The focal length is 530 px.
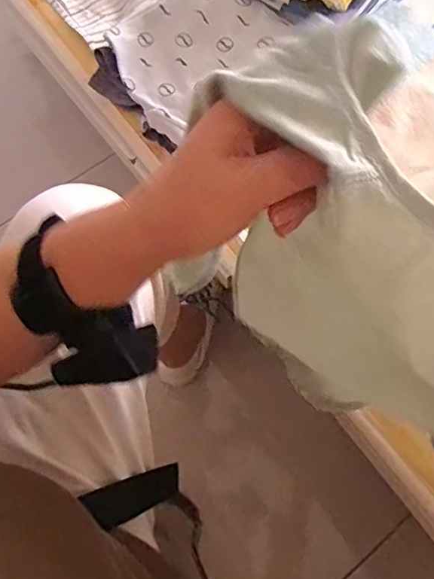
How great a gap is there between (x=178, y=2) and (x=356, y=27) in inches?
16.41

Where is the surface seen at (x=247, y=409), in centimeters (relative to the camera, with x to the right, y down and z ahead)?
(7.2, 27.5, 134.5)

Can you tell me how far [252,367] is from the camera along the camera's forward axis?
4.324 feet

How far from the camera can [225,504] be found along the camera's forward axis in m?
1.368

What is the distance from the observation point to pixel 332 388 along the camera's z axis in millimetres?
471

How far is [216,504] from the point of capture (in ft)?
4.478

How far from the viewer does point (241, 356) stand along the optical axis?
131.0cm

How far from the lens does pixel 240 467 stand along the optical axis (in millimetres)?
1365

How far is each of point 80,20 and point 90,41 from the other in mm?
50

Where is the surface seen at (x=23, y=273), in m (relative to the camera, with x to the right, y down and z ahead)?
(-0.113, -0.011, 0.308)

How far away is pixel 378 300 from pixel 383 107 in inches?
12.97

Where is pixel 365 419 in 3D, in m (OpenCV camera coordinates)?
(0.122, 0.103, 0.467)

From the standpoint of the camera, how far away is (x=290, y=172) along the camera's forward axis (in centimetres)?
23.5

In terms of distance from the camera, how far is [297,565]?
1.339m

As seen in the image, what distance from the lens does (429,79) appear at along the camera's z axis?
1.752ft
